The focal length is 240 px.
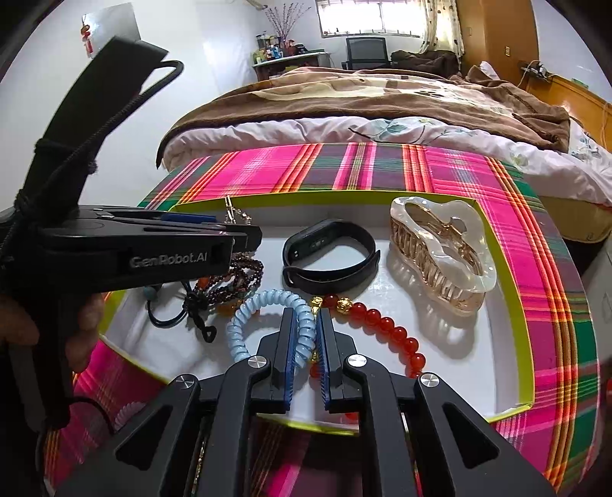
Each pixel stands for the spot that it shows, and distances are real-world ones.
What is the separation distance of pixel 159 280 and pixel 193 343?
86 millimetres

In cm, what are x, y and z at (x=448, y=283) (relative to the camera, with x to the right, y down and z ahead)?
(7.5, 1.4, 10.6)

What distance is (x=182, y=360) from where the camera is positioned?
134mm

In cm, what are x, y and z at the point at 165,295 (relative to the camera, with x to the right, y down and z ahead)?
(-11.9, 3.4, 17.4)

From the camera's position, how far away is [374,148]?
0.284 metres

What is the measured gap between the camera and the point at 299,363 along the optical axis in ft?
0.362

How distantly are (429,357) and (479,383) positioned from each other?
3.8cm

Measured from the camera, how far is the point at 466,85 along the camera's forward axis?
1006mm

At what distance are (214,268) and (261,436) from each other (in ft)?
0.310

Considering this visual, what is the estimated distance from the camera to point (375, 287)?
0.485ft

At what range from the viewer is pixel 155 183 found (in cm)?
126.6

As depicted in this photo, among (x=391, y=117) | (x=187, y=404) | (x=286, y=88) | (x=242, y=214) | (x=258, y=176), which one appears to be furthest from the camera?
(x=286, y=88)

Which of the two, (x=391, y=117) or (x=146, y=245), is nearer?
(x=146, y=245)

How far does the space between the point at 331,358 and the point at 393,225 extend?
103 millimetres

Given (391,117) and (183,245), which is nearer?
(183,245)

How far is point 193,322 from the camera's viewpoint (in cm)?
15.3

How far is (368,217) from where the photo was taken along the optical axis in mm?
176
